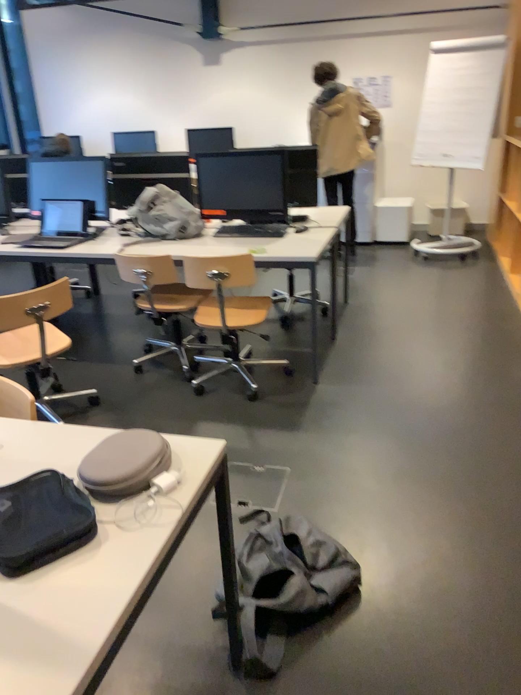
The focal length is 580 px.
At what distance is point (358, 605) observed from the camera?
180 cm

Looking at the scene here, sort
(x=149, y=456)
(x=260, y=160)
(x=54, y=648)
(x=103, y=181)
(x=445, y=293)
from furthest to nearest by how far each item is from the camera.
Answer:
(x=445, y=293) > (x=103, y=181) > (x=260, y=160) > (x=149, y=456) > (x=54, y=648)

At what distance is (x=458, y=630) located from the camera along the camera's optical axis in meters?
1.69

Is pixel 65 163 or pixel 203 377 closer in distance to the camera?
pixel 203 377

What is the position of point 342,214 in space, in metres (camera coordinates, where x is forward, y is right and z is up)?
(4.00, 0.57, 0.87)

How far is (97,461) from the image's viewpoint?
48.1 inches

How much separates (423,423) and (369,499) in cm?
64

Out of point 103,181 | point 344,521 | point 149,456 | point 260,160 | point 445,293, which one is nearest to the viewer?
point 149,456

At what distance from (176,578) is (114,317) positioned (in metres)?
2.75

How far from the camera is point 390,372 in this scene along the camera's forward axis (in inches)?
128

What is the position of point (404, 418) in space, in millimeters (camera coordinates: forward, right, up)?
(2799, 704, -380)

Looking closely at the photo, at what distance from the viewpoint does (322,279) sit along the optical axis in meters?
3.32

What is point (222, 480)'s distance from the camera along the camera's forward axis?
4.58ft

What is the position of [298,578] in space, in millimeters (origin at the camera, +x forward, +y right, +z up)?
(1817, 123, -751)

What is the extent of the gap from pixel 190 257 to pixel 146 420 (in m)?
0.86

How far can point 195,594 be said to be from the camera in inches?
73.6

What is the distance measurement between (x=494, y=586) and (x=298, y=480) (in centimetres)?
84

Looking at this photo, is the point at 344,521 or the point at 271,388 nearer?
the point at 344,521

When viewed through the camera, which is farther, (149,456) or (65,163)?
(65,163)

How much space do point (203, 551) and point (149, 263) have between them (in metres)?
1.67

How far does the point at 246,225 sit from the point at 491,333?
1.70m

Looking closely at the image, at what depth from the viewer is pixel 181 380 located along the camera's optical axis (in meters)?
3.35

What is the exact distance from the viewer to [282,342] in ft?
12.1
